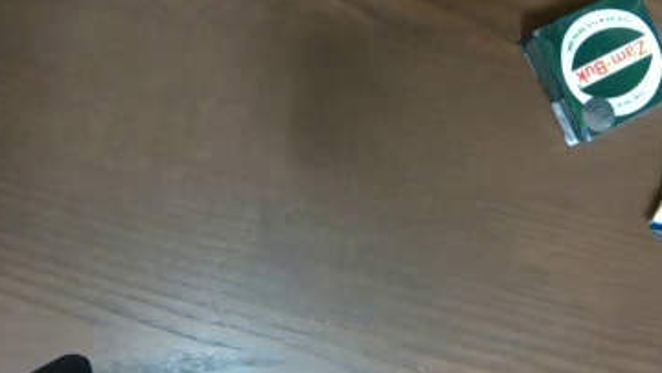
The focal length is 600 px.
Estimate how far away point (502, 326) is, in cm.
31.6
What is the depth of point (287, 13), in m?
0.31
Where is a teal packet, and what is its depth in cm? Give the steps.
Location: (600, 57)
Endpoints: (547, 93), (661, 37)
Size in the image = sqrt((661 - 547)^2 + (93 - 37)^2) = 127 px
Real size: about 6.6 cm
Distance = focal length * real size / size in the image = 600 * 6.6 / 127 = 31.2 cm
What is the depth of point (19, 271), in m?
0.29
